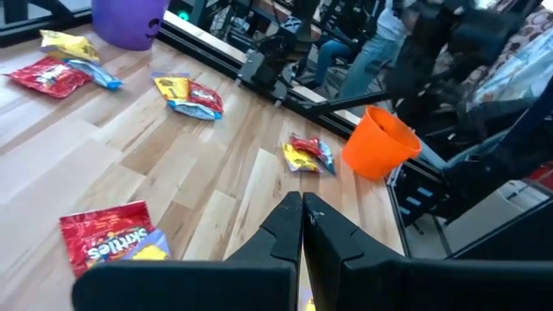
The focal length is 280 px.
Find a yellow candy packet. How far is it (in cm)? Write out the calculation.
Pixel: (171, 82)
Opposite edges: (158, 86), (190, 87)
Size in the image = sqrt((190 - 158)^2 + (87 - 86)^2) = 32 px
Physical size ≈ 5.8 cm
Depth = focal length * physical size / size in the image = 280 * 5.8 / 32 = 50.8 cm
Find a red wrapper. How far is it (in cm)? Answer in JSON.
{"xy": [102, 233], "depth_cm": 28.4}
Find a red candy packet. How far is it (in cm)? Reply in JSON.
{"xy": [48, 76], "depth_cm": 39.6}
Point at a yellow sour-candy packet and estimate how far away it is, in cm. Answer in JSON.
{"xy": [64, 46], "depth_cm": 44.1}
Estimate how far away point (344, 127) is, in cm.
73.8
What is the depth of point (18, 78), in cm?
37.4
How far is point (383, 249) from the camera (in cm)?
6.4
